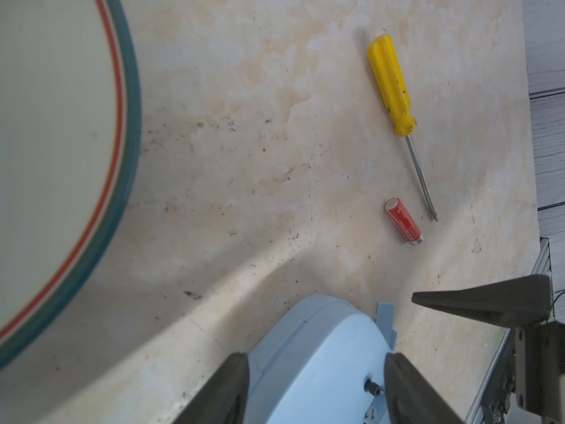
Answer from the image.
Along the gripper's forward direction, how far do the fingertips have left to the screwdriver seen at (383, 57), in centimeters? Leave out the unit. 13.5
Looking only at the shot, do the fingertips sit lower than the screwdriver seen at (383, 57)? yes
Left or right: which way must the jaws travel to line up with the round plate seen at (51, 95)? left
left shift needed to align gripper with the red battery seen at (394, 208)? no
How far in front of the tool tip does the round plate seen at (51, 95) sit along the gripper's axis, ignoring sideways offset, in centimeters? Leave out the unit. 2.4
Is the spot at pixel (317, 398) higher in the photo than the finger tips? no
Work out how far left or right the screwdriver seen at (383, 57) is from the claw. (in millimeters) right: 51
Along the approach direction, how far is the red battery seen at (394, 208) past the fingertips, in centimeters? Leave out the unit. 10.8
